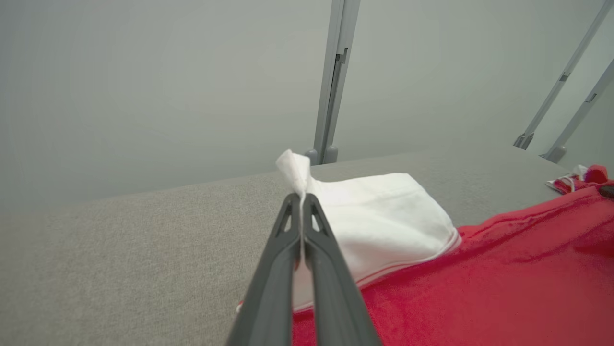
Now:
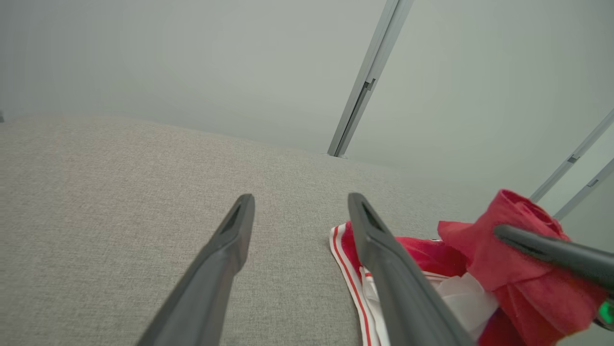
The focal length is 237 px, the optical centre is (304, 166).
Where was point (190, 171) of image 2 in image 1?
[142, 303]
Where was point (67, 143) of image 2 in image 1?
out of view
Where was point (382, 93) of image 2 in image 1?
[359, 63]
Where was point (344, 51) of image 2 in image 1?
[302, 23]
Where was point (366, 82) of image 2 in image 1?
[338, 55]
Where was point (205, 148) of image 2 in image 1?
[157, 235]
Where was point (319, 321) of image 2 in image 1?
out of view
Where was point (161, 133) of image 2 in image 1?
[87, 229]
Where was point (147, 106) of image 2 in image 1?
[73, 168]
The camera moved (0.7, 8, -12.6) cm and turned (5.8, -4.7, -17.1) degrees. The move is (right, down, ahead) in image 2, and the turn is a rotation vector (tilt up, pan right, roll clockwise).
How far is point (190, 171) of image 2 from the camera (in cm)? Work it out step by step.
Same point in image 1: (142, 303)
Lens distortion: small
Corrected for the turn = (142, 303) rotated by (-5.8, 4.7, 17.1) degrees = (126, 275)
Disparity in y = 275 - 171 = 104 px
Pixels from centre = 275 - 166 = 109 px
Depth = (focal length * move down - pixels from centre * move ahead) / disparity = (237 * 8 - 109 * (-12.6)) / 104 = (1896 - (-1373.4)) / 104 = 3269.4 / 104 = 31.4 cm
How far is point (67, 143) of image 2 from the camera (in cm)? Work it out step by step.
Same point in image 1: out of view, so can't triangulate
Estimated depth ≈ 29.9 cm
